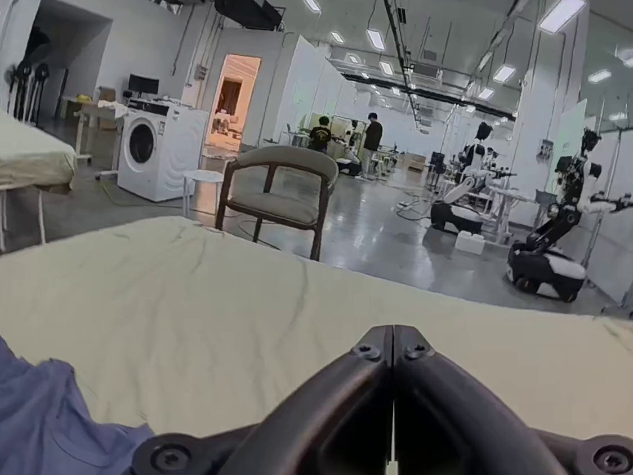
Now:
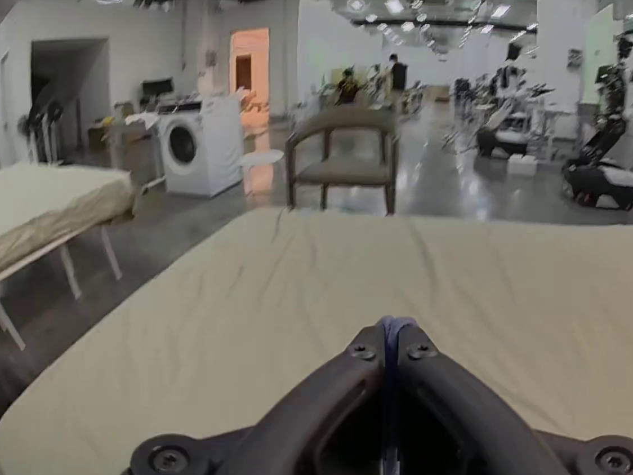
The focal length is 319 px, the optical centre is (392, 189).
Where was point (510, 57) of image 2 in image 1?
[479, 136]
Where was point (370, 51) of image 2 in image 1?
[354, 107]
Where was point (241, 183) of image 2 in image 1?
[185, 197]
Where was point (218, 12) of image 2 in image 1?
[220, 29]
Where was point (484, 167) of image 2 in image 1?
[434, 238]
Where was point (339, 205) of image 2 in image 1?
[272, 243]
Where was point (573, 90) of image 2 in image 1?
[538, 179]
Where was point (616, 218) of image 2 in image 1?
[550, 307]
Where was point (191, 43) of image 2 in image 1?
[186, 52]
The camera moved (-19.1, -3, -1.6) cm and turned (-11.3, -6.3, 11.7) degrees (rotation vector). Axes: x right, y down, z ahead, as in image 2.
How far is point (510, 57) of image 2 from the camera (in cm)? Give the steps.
Match in image 1: (479, 136)
Lens distortion: too large to triangulate
Estimated depth: about 387.7 cm
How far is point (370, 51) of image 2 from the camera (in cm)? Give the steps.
Match in image 1: (354, 107)
Lens distortion: too large to triangulate
Estimated depth: about 756.0 cm
